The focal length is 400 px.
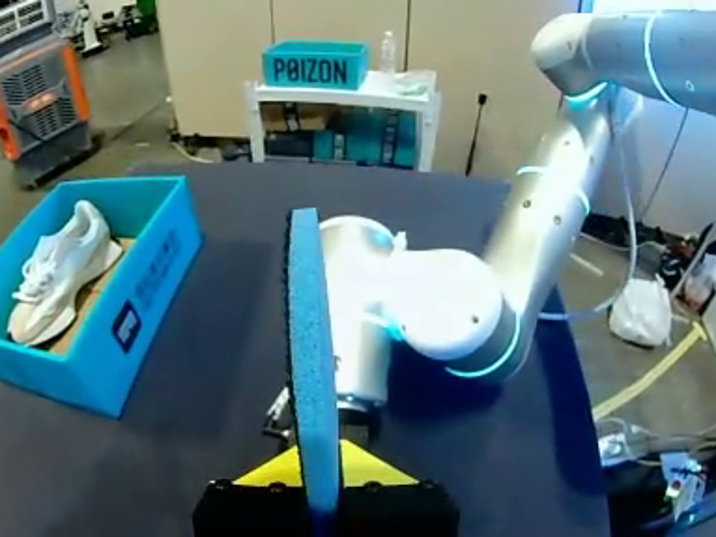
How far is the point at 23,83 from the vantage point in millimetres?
1815

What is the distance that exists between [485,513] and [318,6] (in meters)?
2.17

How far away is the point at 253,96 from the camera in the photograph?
5.091 feet

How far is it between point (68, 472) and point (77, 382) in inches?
5.36

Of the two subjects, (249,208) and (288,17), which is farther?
(288,17)

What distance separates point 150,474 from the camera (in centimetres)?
37.7

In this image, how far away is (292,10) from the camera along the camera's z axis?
70.36 inches

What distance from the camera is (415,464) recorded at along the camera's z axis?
16.34 inches

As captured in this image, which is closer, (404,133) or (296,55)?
(296,55)

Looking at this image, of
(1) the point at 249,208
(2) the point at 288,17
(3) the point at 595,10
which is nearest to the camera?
(1) the point at 249,208

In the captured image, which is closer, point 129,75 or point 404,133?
point 404,133

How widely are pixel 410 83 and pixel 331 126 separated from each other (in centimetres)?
39.1

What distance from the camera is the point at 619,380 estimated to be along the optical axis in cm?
136.9

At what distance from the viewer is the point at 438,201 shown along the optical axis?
0.82 metres

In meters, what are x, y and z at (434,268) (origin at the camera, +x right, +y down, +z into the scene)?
(0.068, 0.000, 0.345)

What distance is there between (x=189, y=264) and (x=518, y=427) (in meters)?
0.58

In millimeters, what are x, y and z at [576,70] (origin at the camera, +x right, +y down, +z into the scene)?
(266, -240, 380)

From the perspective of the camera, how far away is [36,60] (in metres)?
1.82

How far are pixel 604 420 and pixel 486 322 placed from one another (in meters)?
1.37

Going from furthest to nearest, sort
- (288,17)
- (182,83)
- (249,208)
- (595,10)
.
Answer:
1. (182,83)
2. (288,17)
3. (595,10)
4. (249,208)

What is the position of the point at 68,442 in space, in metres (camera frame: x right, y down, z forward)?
(-0.384, 0.229, 0.384)

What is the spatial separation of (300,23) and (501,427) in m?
2.11

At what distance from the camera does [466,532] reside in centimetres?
35.5
